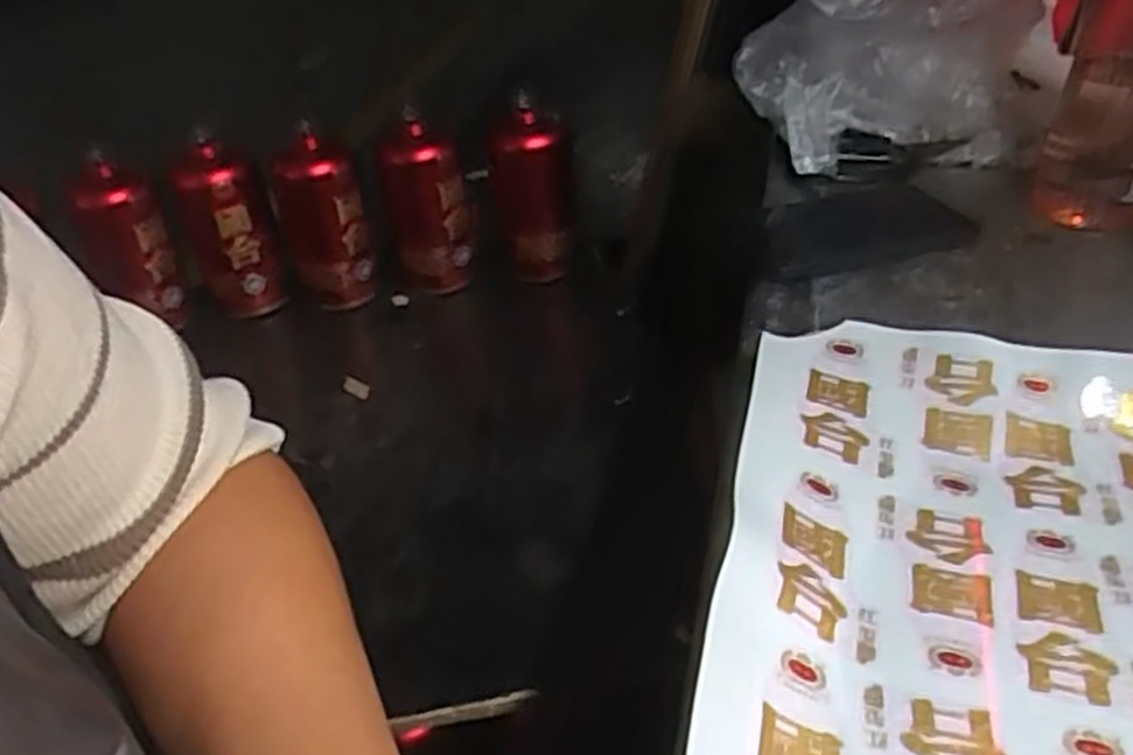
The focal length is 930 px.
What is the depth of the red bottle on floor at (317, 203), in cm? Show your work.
Opposite edges: (299, 120), (347, 309)
Physical size ≈ 19.2 cm
Size in pixels = √((347 - 299)² + (309 - 120)²) = 195 px
Distance = focal length × physical size / size in pixels = 930 × 19.2 / 195 = 91.6 cm
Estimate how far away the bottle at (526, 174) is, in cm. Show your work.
Opposite edges: (513, 93), (552, 281)
Physical size ≈ 19.0 cm
Size in pixels = √((552 - 513)² + (281 - 93)²) = 192 px
Distance = focal length × physical size / size in pixels = 930 × 19.0 / 192 = 92.0 cm
